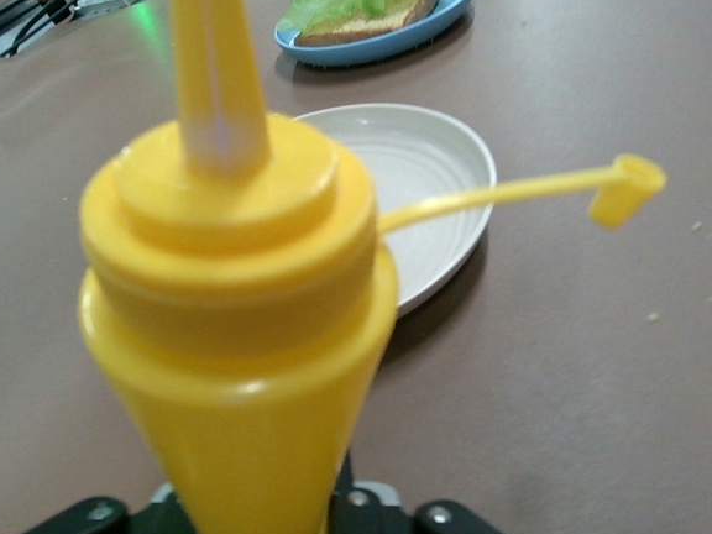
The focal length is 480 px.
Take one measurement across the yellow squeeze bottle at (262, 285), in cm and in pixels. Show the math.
Real size ≈ 4.1 cm
Edge pixels: (83, 285), (396, 285)
Size in pixels = 396 - 83 = 313 px
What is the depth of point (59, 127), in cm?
54.2
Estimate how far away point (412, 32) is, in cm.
38.9
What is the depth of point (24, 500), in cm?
21.3
